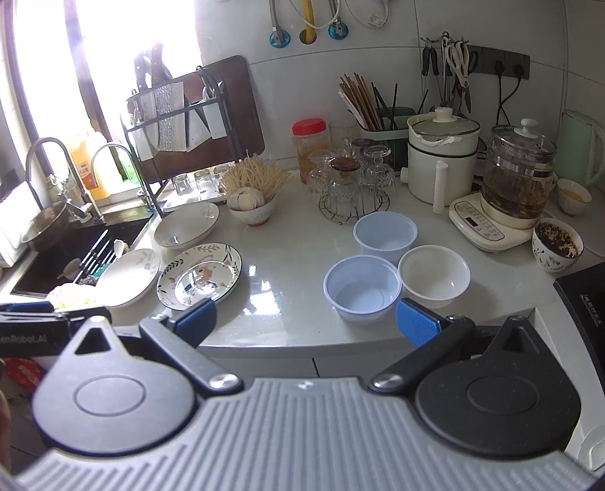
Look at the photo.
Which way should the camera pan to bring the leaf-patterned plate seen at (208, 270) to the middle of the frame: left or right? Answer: Left.
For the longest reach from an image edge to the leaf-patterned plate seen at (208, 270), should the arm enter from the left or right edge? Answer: Right.
